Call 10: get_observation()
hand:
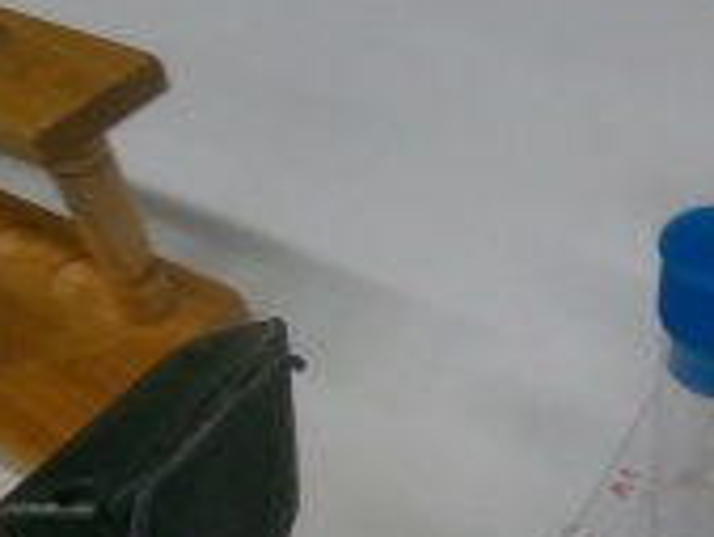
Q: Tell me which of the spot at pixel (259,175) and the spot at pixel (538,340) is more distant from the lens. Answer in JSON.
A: {"value": "spot at pixel (259,175)"}
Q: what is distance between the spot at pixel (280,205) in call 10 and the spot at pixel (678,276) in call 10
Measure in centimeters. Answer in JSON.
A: {"value_cm": 23}
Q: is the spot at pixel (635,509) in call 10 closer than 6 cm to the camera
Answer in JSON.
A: {"value": false}
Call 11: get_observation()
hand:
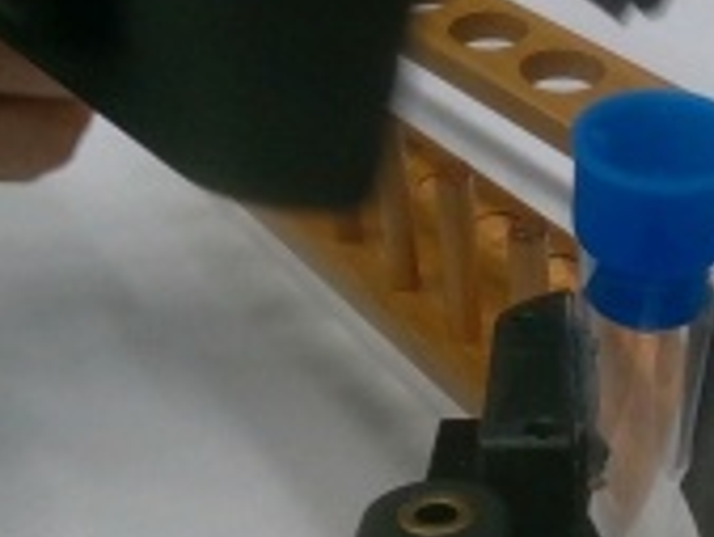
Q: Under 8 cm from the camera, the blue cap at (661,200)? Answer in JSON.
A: {"value": true}
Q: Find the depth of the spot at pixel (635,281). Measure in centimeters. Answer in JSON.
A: {"value_cm": 7}
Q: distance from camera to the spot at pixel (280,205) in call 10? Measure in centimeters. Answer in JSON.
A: {"value_cm": 31}
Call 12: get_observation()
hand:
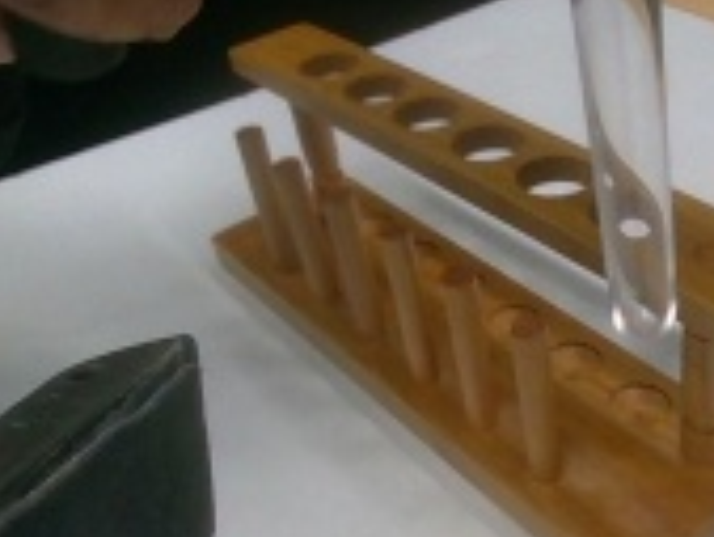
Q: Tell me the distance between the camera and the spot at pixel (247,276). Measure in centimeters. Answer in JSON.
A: {"value_cm": 38}
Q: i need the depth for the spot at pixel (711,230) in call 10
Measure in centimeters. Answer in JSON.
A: {"value_cm": 10}
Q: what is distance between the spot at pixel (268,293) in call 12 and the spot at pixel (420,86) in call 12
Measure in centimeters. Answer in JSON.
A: {"value_cm": 10}
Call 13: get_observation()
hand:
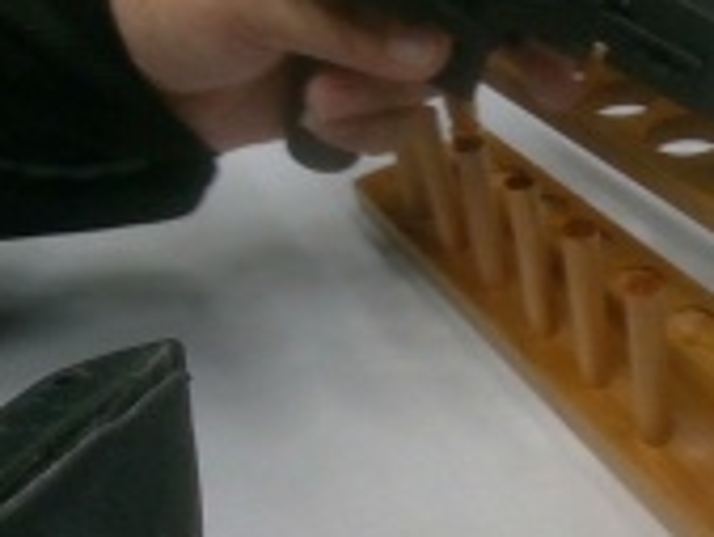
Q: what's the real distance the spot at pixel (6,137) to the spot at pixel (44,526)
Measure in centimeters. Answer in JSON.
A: {"value_cm": 25}
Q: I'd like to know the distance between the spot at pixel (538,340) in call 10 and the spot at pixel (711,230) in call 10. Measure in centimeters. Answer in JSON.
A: {"value_cm": 15}
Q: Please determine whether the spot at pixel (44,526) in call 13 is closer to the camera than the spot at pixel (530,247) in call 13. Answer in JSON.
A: {"value": true}
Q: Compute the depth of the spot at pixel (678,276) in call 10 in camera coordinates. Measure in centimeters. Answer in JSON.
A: {"value_cm": 10}
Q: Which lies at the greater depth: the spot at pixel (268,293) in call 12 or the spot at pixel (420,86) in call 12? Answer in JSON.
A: {"value": "spot at pixel (268,293) in call 12"}
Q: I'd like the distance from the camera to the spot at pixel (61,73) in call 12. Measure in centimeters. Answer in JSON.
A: {"value_cm": 23}
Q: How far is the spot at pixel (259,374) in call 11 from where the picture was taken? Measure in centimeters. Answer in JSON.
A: {"value_cm": 29}
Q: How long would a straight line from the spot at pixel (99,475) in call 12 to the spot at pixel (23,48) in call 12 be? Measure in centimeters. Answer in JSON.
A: {"value_cm": 17}
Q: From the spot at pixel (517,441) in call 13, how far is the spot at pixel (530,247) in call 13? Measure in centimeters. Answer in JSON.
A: {"value_cm": 6}
